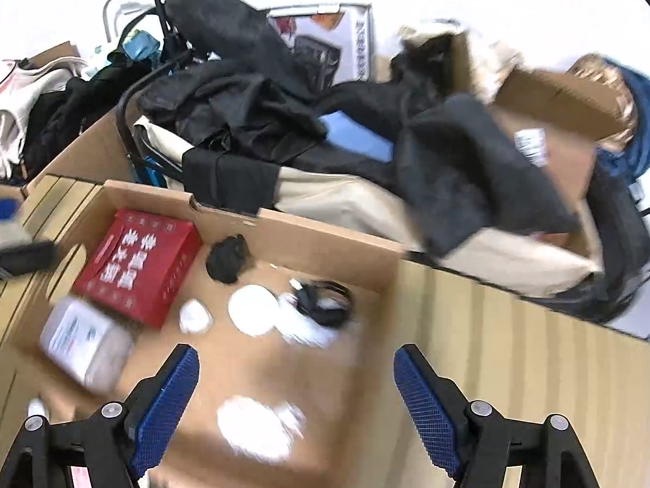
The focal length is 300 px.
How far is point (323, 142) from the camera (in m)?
0.455
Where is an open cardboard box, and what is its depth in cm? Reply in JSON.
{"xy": [346, 238], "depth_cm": 23.2}
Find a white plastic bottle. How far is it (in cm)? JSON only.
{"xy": [81, 341], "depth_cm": 20.9}
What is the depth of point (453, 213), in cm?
27.9
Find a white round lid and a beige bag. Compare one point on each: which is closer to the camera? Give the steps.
White round lid: pixel (251, 308), depth: about 25.4 cm
Beige bag: pixel (341, 204), depth: about 33.6 cm
Comparison: 25.4 < 33.6
Closer: white round lid
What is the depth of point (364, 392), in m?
0.237
